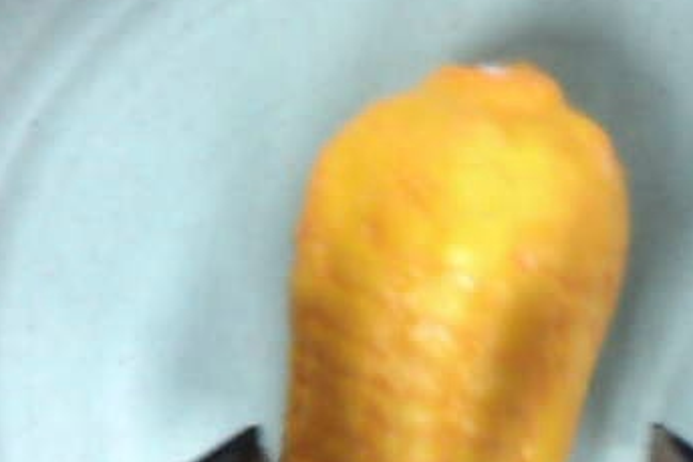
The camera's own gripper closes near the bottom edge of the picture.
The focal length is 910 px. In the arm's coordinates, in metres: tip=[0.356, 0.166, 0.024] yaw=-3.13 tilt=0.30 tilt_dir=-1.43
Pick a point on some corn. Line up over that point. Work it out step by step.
Corn: pixel (454, 420)
Where the gripper would land: (456, 449)
Offset right in the image ≈ 0.000 m
Offset up in the image ≈ 0.011 m
Image right, in the arm's axes = (cos(yaw), sin(yaw)) = (cos(-3.13), sin(-3.13)) = (-1.000, -0.012)
Image up, in the arm's axes = (-sin(yaw), cos(yaw)) = (0.012, -1.000)
Move = offset right × image right + offset up × image up = 0.000 × (-1.000, -0.012) + 0.011 × (0.012, -1.000) = (0.000, -0.011) m
Goal = tip + move = (0.356, 0.166) + (0.000, -0.011) = (0.356, 0.155) m
Distance to move = √(0.000² + (-0.011)²) = 0.011 m
Lined up before the move (within 0.02 m)? 0.011 < 0.02, so yes
